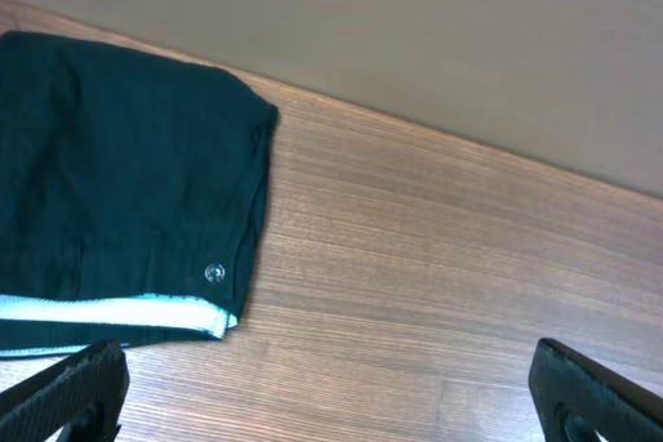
The black fabric @ (94,175): how far in front of the fingers, along the direction the hand points?
~248 mm
Figure out whether the black fabric @ (94,175) lies left or right of the hand.
left
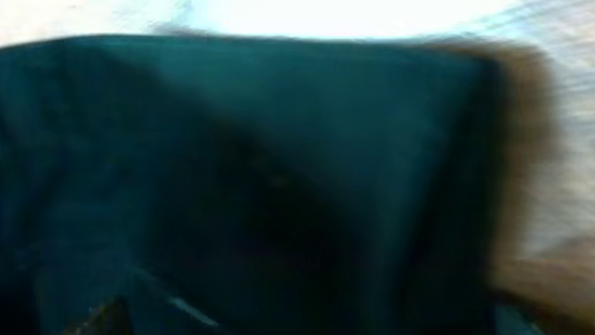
The black fabric @ (241,182): how far in front of the fingers, along the direction the hand points?
~58 mm
Figure out whether the black fabric @ (241,182) lies left or right of the hand.
left
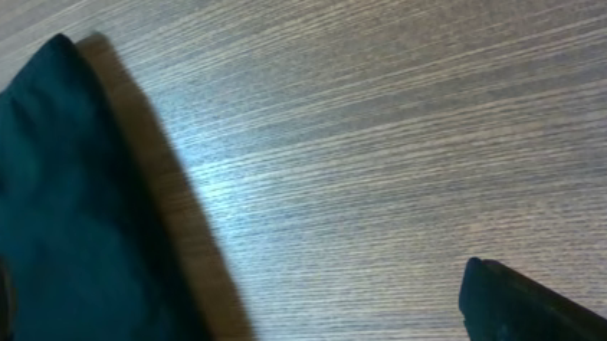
The black fabric @ (23,190): how far in front of the fingers, along the direction the hand points?
~195 mm
Figure out whether the black fabric @ (23,190) lies left or right of the hand.
left
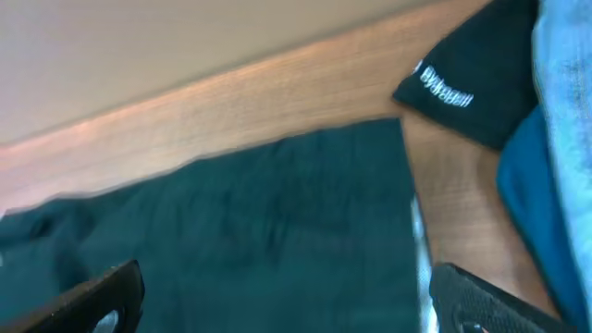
The black fabric @ (265,234): how far in front of the fingers, along the direction the hand points?
~153 mm
Figure out whether the black fabric @ (265,234) lies left or right of the hand.
left
